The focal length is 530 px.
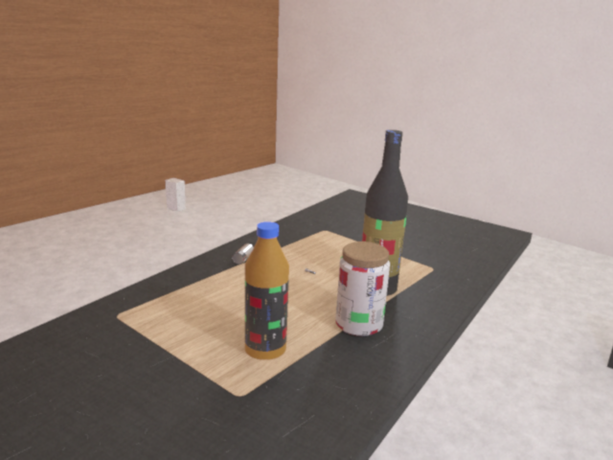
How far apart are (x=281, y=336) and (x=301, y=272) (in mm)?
286

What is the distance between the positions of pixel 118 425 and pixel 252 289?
0.235m

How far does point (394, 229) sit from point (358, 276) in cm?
16.1

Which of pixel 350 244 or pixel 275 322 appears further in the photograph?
pixel 350 244

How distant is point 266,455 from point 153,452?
0.129 meters

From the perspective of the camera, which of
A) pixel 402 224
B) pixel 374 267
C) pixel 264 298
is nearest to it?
pixel 264 298

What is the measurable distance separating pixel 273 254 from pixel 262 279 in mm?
37

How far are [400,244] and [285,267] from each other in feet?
0.947

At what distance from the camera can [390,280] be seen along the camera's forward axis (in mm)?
966

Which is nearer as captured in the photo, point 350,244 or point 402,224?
point 350,244

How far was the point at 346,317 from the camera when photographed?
0.839 metres

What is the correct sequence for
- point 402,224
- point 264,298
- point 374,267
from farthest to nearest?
point 402,224 → point 374,267 → point 264,298

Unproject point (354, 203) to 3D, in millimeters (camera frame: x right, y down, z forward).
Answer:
(136, -74, 1468)

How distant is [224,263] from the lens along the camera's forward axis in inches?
42.56

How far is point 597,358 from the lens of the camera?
2.434 metres

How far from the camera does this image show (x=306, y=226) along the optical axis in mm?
1289

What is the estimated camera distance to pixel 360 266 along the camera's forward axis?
2.628 feet

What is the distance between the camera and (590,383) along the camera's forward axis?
7.405 ft

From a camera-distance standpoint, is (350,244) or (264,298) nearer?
(264,298)

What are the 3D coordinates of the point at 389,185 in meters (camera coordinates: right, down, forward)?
(0.144, -0.077, 0.906)

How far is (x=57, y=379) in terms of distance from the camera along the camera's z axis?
2.382 feet

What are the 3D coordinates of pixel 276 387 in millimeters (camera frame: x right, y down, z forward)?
(-41, 216, 725)

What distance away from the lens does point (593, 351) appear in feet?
8.179
